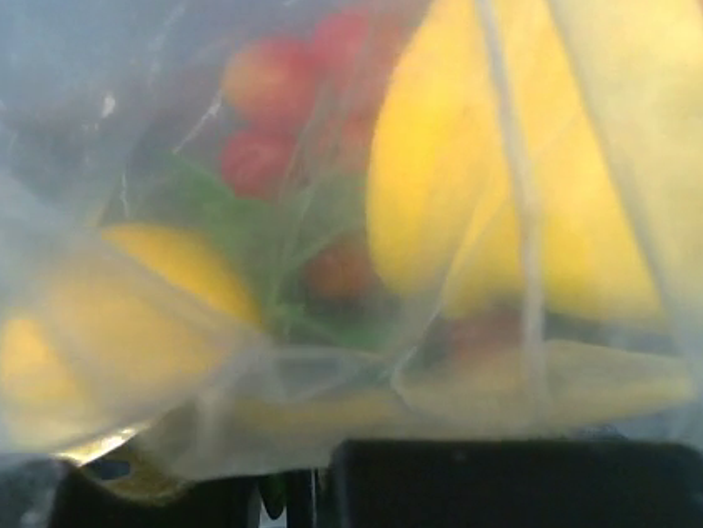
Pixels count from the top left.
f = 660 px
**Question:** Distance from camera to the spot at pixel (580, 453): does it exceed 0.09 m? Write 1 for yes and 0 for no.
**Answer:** 0

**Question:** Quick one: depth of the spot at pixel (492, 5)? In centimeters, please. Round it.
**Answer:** roughly 17 cm

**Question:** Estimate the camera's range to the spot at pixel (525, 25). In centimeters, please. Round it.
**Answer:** roughly 17 cm

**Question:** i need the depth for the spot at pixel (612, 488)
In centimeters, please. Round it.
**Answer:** roughly 3 cm

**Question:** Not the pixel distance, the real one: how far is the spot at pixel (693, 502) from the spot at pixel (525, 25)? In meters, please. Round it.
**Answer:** roughly 0.16 m

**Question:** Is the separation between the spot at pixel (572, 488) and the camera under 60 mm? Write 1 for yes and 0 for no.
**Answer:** 1

